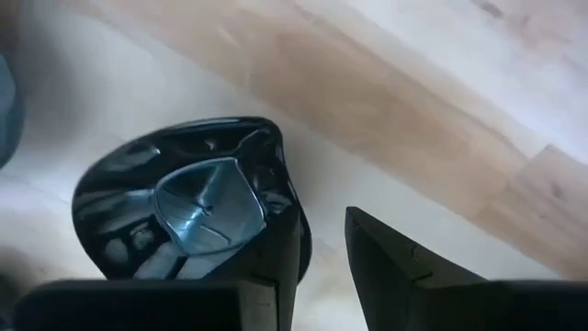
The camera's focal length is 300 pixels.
(1) Looking at this frame, how far are the fingertips from the wavy-edged black dish at pixel x=185, y=193? I need it in cm. Just the number.
Solution: 5.0
